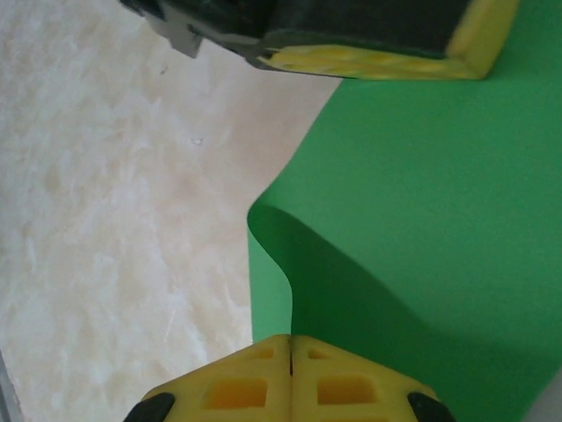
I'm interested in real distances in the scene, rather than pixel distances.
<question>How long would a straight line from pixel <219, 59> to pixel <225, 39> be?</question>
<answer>around 10.8 cm</answer>
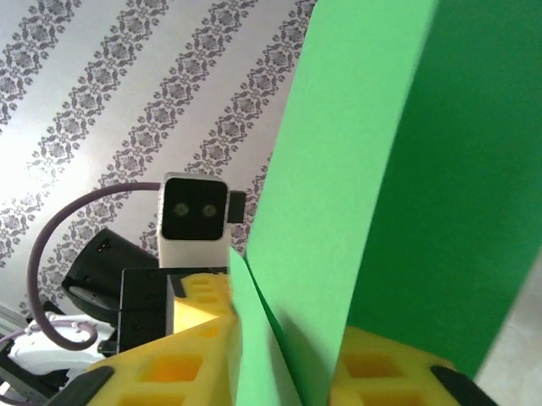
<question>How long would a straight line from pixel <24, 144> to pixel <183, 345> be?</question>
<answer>around 79.3 cm</answer>
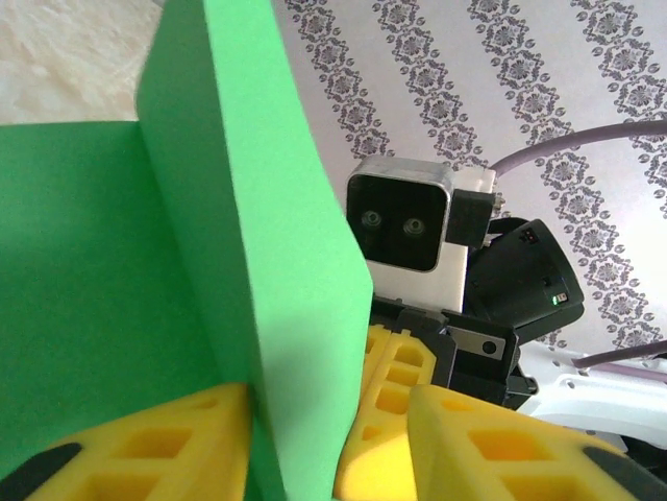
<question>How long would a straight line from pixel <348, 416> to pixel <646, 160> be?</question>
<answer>around 71.1 cm</answer>
